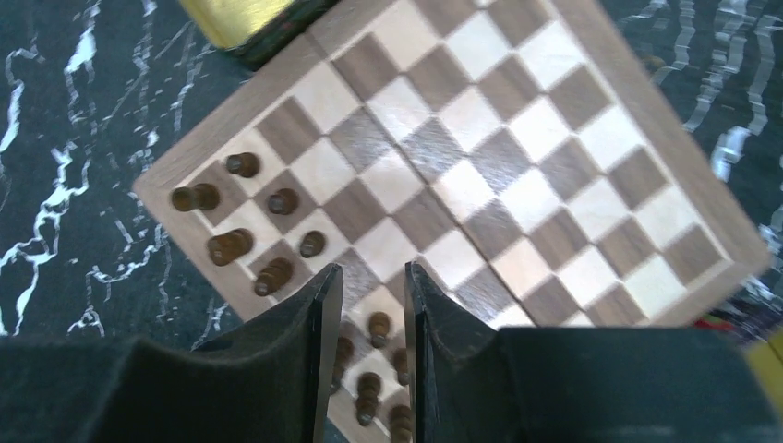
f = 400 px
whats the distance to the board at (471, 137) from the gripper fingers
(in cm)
12.6 centimetres

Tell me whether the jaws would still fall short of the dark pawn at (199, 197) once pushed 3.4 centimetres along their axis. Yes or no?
Yes

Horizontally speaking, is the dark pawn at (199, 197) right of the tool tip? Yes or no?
No

